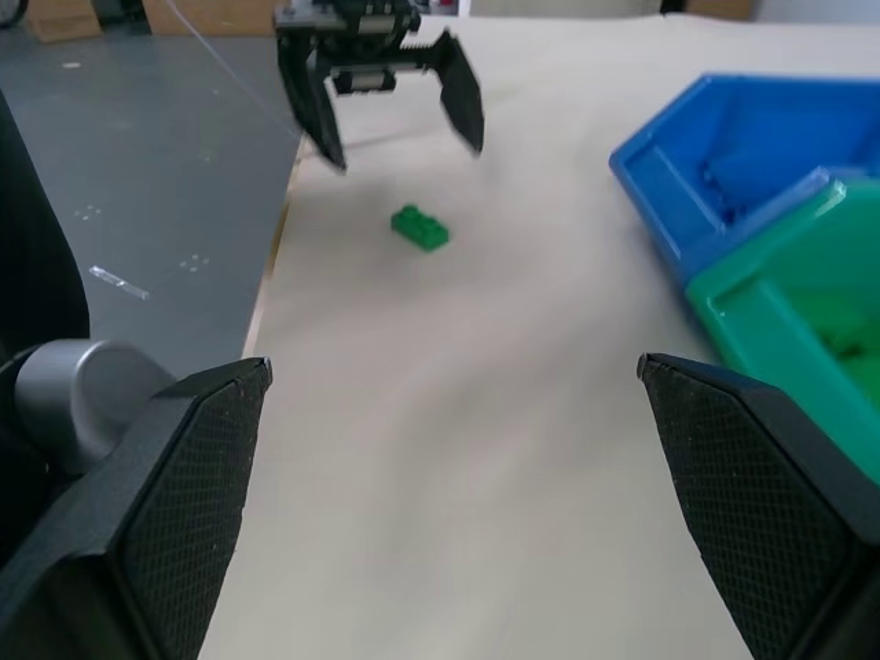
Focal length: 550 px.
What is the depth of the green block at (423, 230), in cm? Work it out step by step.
Actual size ≈ 3.1 cm
Edges: (396, 213), (444, 244)
Size in the image = √((444 - 396)² + (244 - 213)²) = 57 px
Depth = focal length × actual size / size in the image = 550 × 3.1 / 57 = 29.9 cm
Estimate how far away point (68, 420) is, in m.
0.32
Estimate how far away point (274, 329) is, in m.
0.25
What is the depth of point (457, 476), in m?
0.20
